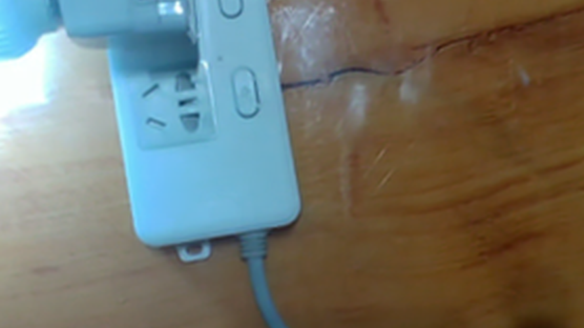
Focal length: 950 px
- depth reading for pixel (x=114, y=278): 42.2 cm
- pixel (x=501, y=165) camera distance: 43.1 cm
- depth to pixel (x=536, y=287): 43.0 cm
- lens-to-pixel (x=278, y=53) distance: 42.8 cm
- spatial distance pixel (x=114, y=278) to pixel (x=51, y=186): 5.0 cm
